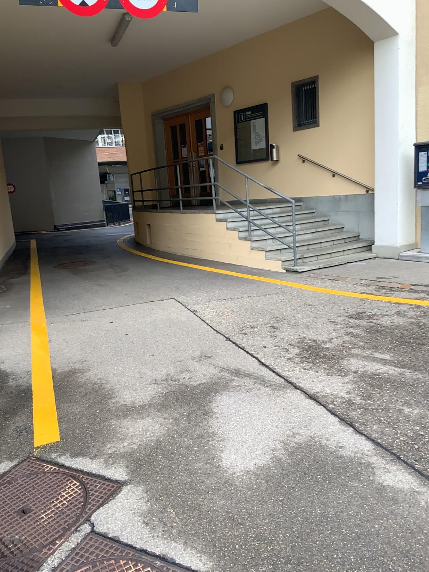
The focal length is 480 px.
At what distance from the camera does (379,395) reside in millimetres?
3223

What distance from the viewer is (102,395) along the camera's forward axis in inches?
138

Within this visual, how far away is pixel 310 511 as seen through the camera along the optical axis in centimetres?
220

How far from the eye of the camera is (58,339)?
185 inches

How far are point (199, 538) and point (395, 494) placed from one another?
965mm

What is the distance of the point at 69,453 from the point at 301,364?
1888mm

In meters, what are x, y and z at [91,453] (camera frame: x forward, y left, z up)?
(2.79, 0.72, -1.02)

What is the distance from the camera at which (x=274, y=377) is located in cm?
361

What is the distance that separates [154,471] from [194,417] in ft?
1.91

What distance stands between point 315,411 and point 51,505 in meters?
1.66

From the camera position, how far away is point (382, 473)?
8.01 ft

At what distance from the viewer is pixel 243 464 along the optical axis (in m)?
2.59

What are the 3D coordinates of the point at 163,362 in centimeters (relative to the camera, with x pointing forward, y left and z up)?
(404, 43, -70)

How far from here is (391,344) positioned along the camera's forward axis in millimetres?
4109

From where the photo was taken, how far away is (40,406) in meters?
2.82

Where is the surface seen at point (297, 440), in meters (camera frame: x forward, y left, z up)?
(2.79, -0.49, -0.94)

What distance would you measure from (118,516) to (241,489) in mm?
610
